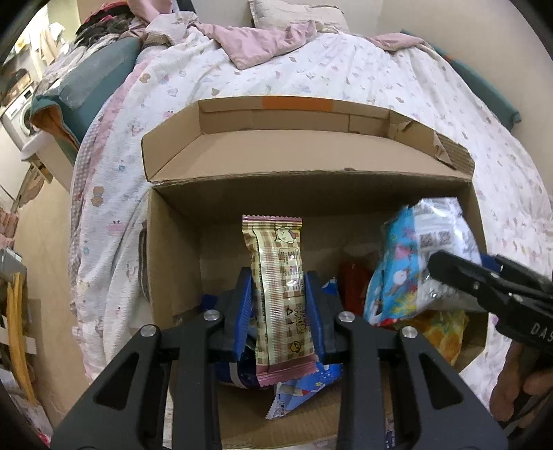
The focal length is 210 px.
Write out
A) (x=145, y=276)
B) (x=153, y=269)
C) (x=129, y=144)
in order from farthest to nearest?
1. (x=129, y=144)
2. (x=145, y=276)
3. (x=153, y=269)

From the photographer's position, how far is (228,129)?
25.9 centimetres

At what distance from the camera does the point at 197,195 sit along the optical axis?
0.132 metres

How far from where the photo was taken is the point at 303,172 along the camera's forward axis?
12.2cm

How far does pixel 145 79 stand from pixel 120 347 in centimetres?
42.1

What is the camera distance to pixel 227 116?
0.820 ft

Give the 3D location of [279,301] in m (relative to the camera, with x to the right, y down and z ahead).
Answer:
(0.001, 0.041, 0.105)

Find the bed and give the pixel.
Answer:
[345, 80]

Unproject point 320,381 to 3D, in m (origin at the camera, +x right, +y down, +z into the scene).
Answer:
(0.029, 0.110, 0.115)

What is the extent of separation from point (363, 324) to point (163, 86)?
0.465m

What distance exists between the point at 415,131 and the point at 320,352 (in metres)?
0.289

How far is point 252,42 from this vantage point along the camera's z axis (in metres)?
0.494

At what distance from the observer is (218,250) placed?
0.205m

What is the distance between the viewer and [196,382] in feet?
0.143

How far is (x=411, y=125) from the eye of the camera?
232mm

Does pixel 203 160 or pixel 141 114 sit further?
pixel 141 114

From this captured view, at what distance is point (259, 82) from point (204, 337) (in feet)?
1.608

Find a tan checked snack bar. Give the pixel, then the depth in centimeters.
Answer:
(276,277), 10.9 centimeters

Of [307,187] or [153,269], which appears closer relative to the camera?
[153,269]
